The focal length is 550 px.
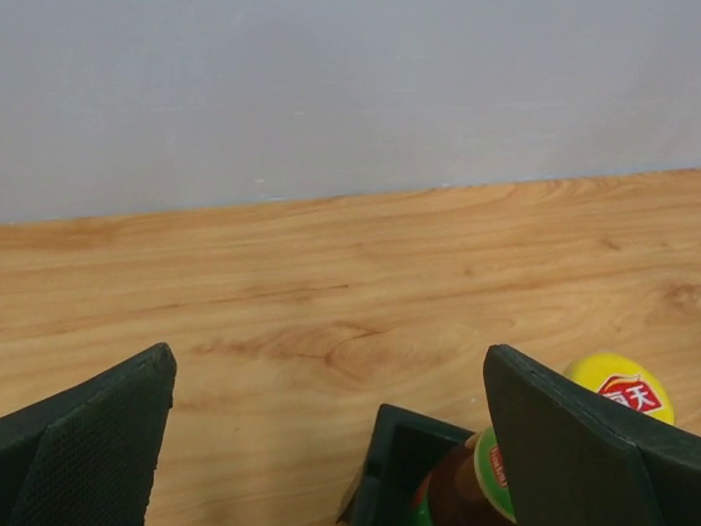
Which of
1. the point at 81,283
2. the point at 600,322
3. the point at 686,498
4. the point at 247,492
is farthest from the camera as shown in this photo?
the point at 600,322

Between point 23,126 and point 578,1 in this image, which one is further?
point 578,1

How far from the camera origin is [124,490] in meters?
0.11

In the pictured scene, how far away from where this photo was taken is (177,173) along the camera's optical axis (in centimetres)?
40.5

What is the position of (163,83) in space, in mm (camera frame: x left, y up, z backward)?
(121, 115, -349)

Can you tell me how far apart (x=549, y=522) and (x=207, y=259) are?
336mm

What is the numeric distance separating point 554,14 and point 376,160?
0.17m

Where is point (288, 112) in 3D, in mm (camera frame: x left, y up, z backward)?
(45, 107, -394)

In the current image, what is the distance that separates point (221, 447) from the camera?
0.32m

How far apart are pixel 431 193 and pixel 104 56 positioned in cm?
28.6

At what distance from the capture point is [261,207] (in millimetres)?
447

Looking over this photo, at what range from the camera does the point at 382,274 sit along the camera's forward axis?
424mm

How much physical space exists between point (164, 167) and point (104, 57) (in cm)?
9.1

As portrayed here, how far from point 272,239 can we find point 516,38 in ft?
0.77

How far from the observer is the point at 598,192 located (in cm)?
54.0

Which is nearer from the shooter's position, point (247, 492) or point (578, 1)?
point (247, 492)

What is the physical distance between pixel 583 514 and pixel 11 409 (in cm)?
32.4

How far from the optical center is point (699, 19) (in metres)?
0.44

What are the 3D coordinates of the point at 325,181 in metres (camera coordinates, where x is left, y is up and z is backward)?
(0.021, 0.068, -0.455)

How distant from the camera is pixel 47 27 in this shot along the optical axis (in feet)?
0.99

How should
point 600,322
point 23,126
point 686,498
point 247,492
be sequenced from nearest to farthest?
point 686,498
point 247,492
point 23,126
point 600,322

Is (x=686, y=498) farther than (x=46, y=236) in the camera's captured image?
No

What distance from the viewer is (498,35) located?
398mm
